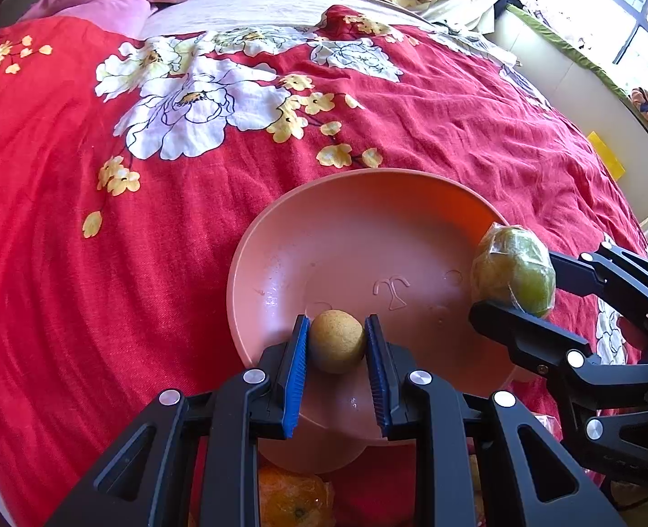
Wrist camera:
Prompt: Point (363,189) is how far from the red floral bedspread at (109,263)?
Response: 14.5 centimetres

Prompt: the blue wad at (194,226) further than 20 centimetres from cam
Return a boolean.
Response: No blue wad in view, so I can't say.

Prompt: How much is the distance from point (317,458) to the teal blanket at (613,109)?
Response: The camera can't see the teal blanket from here.

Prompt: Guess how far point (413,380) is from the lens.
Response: 7.5 centimetres

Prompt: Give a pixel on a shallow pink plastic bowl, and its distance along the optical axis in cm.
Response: (291,222), 13.3 centimetres

